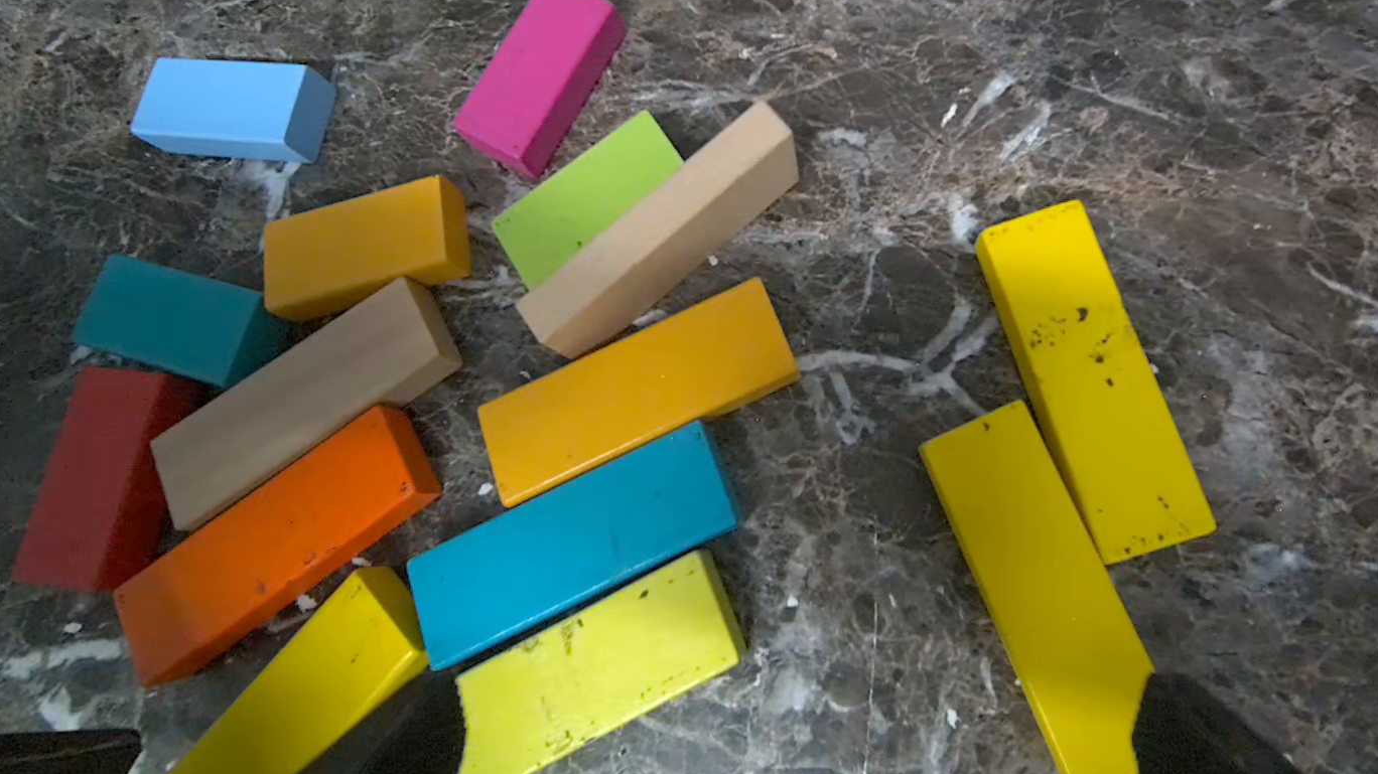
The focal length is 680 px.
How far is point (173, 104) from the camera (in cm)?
23.8
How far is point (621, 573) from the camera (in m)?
0.184
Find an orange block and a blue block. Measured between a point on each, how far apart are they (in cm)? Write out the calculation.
Orange block: at (362, 484), depth ≈ 19.9 cm
Blue block: at (583, 538), depth ≈ 18.7 cm
Difference in the image plane ≈ 7.0 cm
Depth difference = 19.9 - 18.7 = 1.2 cm
Total distance = √(difference in the image plane² + depth difference²) = √(7.0² + 1.2²) = 7.1 cm
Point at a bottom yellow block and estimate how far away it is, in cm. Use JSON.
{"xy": [355, 651], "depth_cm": 18.5}
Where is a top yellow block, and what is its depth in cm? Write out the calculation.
Pixel: (1114, 438)
Edges: (1035, 407), (1147, 360)
Size in pixels = √((1147 - 1035)² + (407 - 360)²) = 121 px
True size ≈ 3.3 cm
Depth = focal length · true size / size in pixels = 680 · 3.3 / 121 = 18.5 cm
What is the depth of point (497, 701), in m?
0.180
